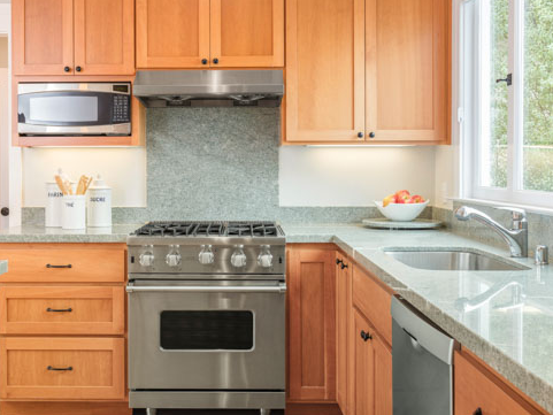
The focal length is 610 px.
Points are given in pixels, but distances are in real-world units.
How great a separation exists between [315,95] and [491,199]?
1.01 m

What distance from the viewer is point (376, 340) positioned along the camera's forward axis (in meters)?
2.20

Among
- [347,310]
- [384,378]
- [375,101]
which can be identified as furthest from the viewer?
[375,101]

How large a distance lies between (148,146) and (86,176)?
0.41m

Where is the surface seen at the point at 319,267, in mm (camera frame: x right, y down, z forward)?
(202, 288, 3000)

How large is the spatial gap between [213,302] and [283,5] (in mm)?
1587

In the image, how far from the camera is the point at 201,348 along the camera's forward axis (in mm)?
2906

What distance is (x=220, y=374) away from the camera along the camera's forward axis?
2919mm

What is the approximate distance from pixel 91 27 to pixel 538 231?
2329mm

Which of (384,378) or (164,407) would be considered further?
(164,407)

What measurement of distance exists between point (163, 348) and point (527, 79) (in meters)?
2.01

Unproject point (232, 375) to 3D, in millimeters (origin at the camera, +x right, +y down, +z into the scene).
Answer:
(-213, 798, 2925)

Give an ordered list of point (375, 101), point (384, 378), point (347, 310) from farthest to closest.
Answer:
1. point (375, 101)
2. point (347, 310)
3. point (384, 378)

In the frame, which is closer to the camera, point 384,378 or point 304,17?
point 384,378

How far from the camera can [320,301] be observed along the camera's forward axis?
9.86 ft

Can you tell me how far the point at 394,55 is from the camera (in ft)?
10.6

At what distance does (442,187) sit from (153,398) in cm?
190

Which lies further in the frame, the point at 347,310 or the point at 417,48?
the point at 417,48

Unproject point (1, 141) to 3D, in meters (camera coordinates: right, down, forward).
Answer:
(-1.95, -0.46, 4.12)

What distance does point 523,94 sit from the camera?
2.65 metres

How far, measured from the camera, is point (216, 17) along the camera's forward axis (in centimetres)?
314

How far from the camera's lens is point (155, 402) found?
291 cm

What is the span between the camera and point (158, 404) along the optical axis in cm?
291
